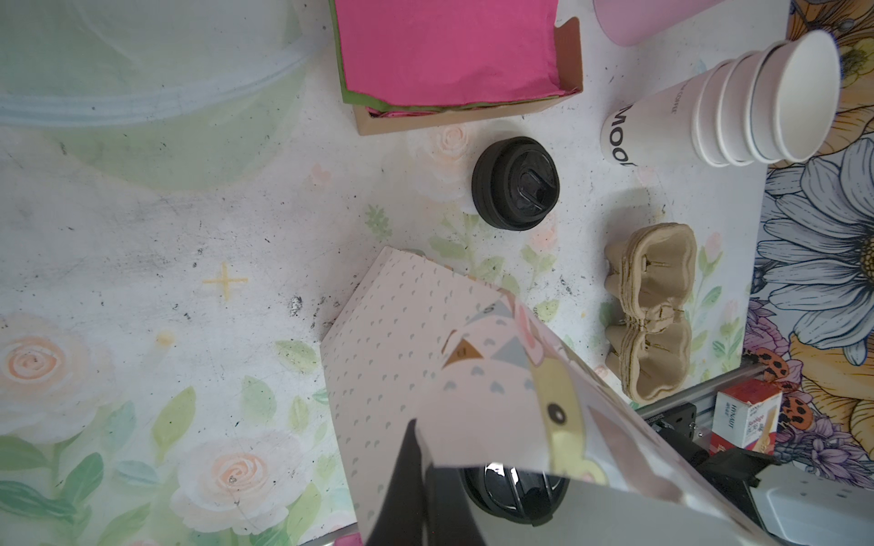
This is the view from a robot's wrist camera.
> How wide do my fingers need to spread to hold the black lid at (514, 186)? Use m.
0.090 metres.
> Need the farther of the black lid at (514, 186) and the pink napkin at (450, 52) from the camera.
The black lid.
> Compute the depth of the cardboard tray in camera coordinates. Use m.
0.291 metres.
